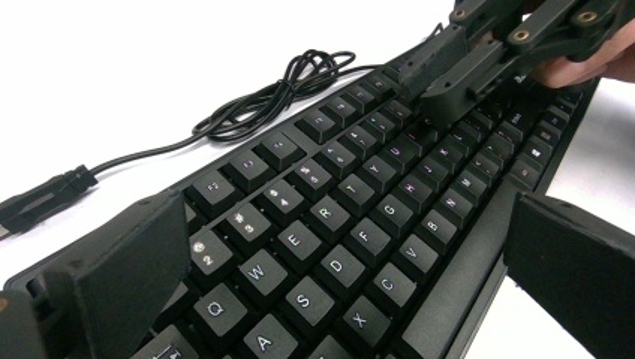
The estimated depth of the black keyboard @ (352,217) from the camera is 143 millimetres.
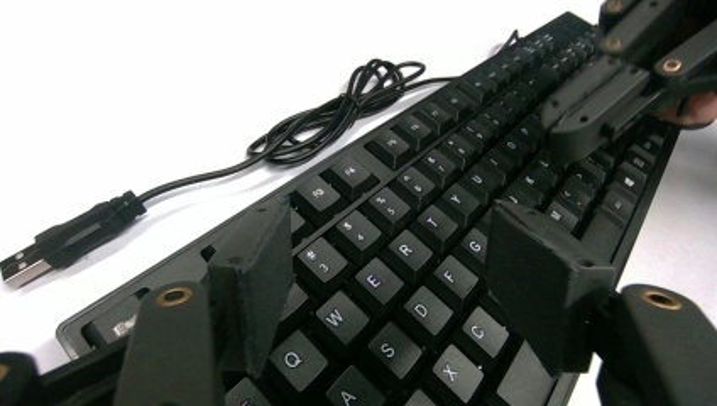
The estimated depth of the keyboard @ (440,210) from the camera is 159 millimetres.
